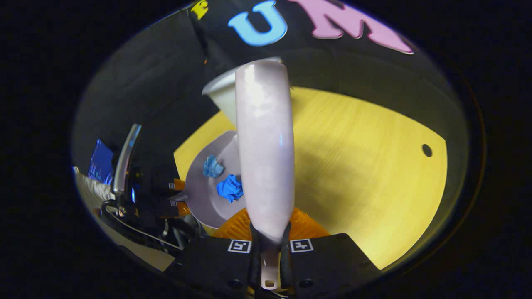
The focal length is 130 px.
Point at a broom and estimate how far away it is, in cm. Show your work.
Position in the image: (266, 153)
Edge pixels: (241, 176), (294, 172)
Span in pixels = √((294 − 241)² + (176 − 172)²) = 53 px
Physical span ≈ 4.0 cm
Depth = focal length × physical span ÷ span in pixels = 130 × 4.0 ÷ 53 = 9.8 cm
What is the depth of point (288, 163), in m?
0.09
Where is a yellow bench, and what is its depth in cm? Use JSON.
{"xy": [365, 166], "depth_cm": 27.5}
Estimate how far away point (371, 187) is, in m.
0.24
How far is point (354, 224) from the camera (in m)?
0.21
